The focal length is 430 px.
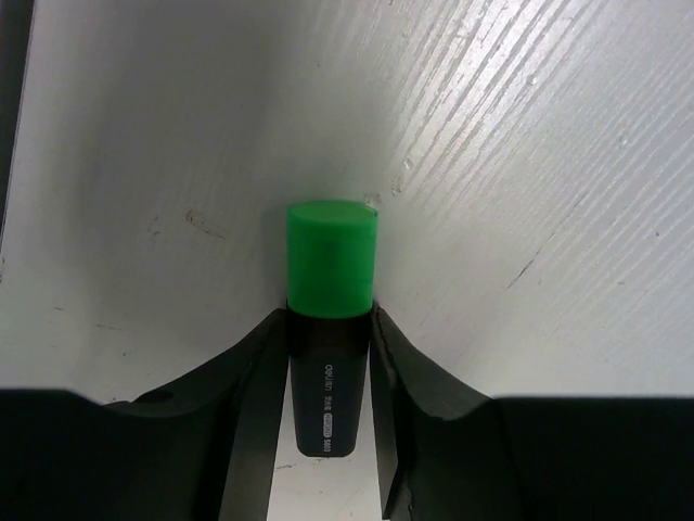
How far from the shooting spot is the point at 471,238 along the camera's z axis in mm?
133

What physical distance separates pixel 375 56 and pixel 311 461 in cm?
16.2

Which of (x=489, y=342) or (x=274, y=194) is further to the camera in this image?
(x=489, y=342)

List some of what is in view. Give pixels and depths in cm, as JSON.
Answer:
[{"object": "green-capped highlighter", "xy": [330, 261], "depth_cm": 11.8}]

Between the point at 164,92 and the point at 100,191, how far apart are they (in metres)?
0.037

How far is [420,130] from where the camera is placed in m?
0.117

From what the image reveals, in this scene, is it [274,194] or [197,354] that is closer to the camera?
[274,194]

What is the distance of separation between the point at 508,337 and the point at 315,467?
0.340ft

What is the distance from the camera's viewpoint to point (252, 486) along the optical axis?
0.087 metres

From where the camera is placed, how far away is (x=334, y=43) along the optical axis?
0.350ft

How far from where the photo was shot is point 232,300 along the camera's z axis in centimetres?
14.5

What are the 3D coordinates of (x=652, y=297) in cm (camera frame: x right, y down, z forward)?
(10.4, 1.1, 14.3)

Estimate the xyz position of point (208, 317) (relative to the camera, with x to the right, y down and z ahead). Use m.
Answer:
(-0.049, 0.018, 0.149)

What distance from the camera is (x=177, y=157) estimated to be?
12.1cm

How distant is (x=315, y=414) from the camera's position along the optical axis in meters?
0.144

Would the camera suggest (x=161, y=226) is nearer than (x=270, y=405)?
No

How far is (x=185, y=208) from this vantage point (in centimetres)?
12.9
